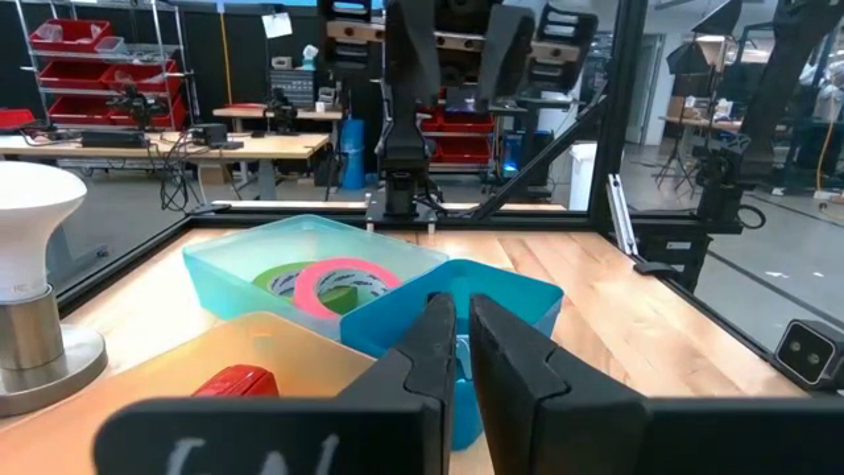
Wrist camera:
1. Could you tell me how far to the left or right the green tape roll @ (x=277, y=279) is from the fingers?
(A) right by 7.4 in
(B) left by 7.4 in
(B) left by 7.4 in
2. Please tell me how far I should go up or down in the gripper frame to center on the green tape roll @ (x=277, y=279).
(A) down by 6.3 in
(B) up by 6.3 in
(A) down by 6.3 in
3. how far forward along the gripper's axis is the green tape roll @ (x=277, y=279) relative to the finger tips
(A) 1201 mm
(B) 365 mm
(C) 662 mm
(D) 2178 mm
(B) 365 mm
